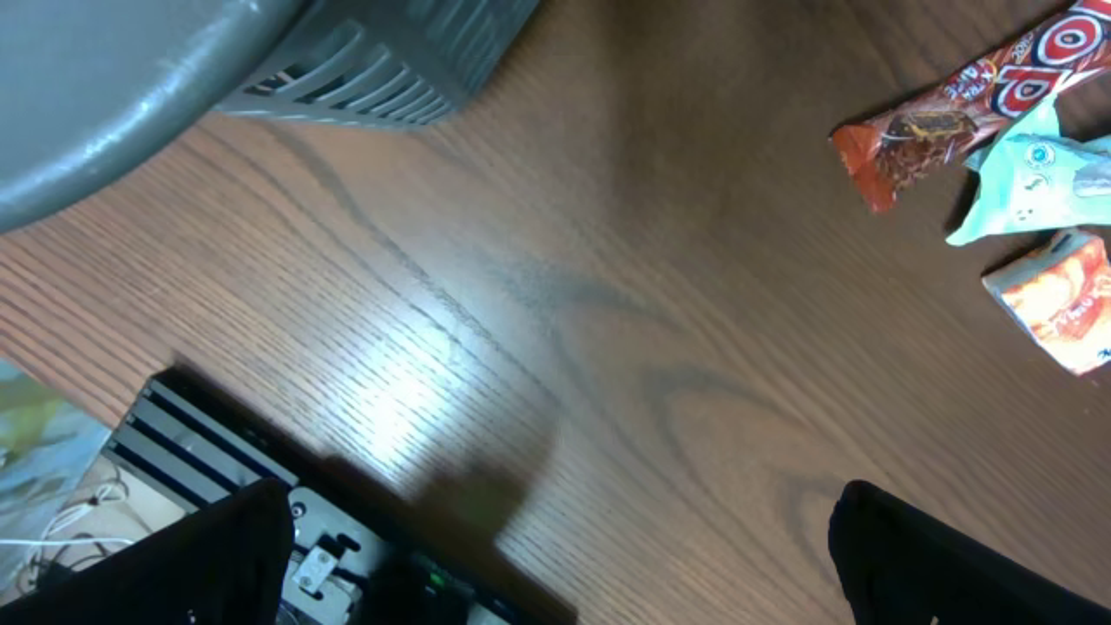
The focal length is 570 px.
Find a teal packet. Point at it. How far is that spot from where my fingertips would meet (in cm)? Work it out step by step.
Where the fingertips would meet: pixel (554, 513), depth ≈ 9.5 cm
Teal packet: pixel (1044, 191), depth ≈ 28.2 cm
Forward = object depth - fingertip depth = 28.2 - 9.5 = 18.7 cm
Right of the fingertips ≈ 24.6 cm
Down from the fingertips ≈ -9.5 cm
Straight-line distance = √(forward² + right² + down²) = √(18.7² + 24.6² + (-9.5)²) = 32.3 cm
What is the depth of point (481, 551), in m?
0.362
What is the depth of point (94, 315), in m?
0.338
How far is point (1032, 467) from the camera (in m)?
0.348
